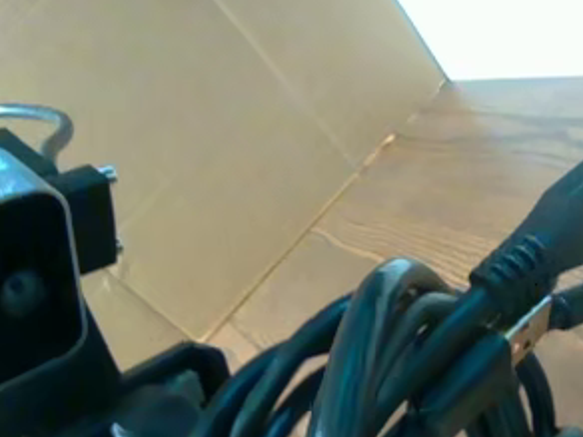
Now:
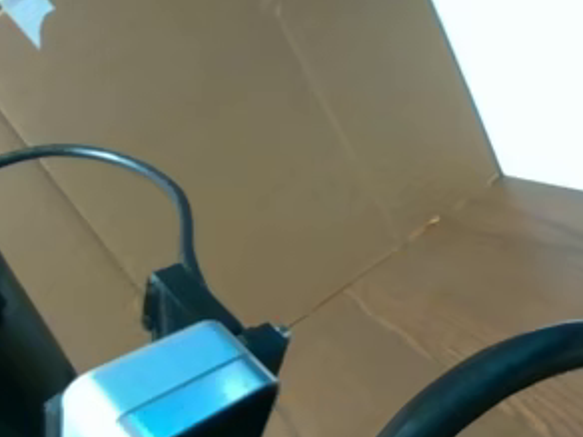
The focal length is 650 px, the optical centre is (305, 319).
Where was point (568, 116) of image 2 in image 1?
[498, 1]
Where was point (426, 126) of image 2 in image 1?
[359, 44]
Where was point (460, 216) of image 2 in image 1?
[412, 130]
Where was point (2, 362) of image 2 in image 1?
moved
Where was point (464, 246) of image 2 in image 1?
[421, 158]
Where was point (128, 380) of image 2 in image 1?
moved
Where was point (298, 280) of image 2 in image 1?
[263, 228]
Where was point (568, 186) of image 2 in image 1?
[514, 75]
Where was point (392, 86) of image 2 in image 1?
[316, 9]
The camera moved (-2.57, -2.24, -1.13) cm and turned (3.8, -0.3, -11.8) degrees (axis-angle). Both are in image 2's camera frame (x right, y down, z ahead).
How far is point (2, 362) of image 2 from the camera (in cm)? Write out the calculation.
In image 1: it moved, so can't triangulate
Estimated depth ~ 19.3 cm
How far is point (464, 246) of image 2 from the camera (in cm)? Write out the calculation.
In image 1: (421, 158)
Lens distortion: small
Without the rotation = (421, 158) rotated by (-3.8, 0.3, 11.8) degrees = (449, 230)
Shift in y = 230 - 246 = -16 px
Pixels from centre = 230 - 319 = -89 px
Depth = (focal length * move down - pixels from centre * move ahead) / shift = (650 * (-2.24) - (-89) * (-1.13)) / (-16) = (-1456 - 100.57) / (-16) = -1556.57 / (-16) = 97.3 cm
